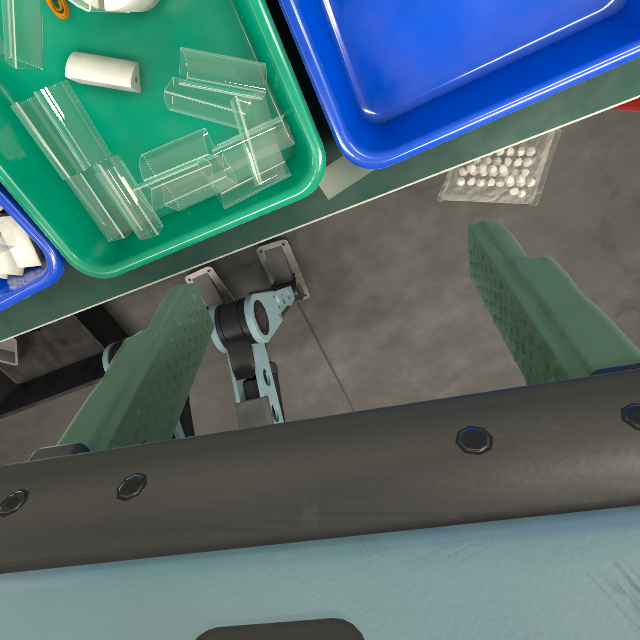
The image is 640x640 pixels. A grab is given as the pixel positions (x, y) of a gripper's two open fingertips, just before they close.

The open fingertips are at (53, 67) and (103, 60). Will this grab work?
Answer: No

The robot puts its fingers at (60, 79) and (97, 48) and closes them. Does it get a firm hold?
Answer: No

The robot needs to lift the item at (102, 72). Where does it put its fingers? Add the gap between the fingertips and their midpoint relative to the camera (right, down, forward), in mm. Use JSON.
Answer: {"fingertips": [[105, 35], [106, 100]], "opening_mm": 39, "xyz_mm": [-142, -166, 287]}

